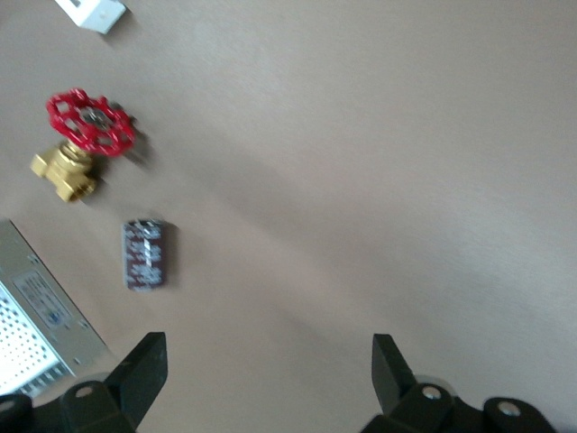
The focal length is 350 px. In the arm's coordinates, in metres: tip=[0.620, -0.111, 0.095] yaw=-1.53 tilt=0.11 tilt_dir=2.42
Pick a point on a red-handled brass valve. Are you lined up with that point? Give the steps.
Red-handled brass valve: at (86, 135)
Spot straight below the gripper: (288, 280)
Gap right in the image ≈ -0.118 m
Gap up in the image ≈ 0.107 m
Image right, in the arm's axes = (cos(yaw), sin(yaw)) = (cos(-1.53), sin(-1.53)) = (0.041, -0.999)
Image up, in the arm's axes = (-sin(yaw), cos(yaw)) = (0.999, 0.041)
Move = gap right × image right + gap up × image up = -0.118 × (0.041, -0.999) + 0.107 × (0.999, 0.041) = (0.102, 0.122) m
Target = tip + move = (0.620, -0.111) + (0.102, 0.122) = (0.722, 0.011) m
Length of the move = √(0.102² + 0.122²) = 0.159 m
Lined up (within 0.02 m)? 0.159 ≥ 0.02, so no
